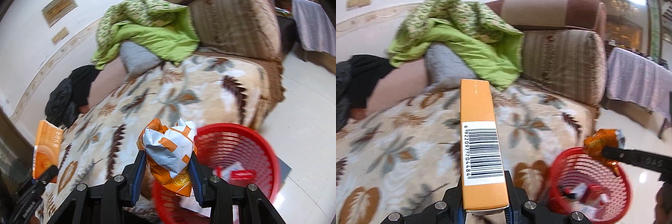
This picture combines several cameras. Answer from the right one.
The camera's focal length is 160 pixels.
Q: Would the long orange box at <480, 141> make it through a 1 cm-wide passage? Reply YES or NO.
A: NO
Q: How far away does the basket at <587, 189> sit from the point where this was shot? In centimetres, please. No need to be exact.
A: 31 cm
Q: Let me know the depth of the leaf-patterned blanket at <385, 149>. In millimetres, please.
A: 372 mm
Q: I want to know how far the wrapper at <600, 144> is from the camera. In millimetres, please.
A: 186 mm
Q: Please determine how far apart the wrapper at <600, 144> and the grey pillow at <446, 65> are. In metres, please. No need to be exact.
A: 0.71 m
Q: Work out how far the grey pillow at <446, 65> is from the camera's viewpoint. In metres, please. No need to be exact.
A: 0.69 m
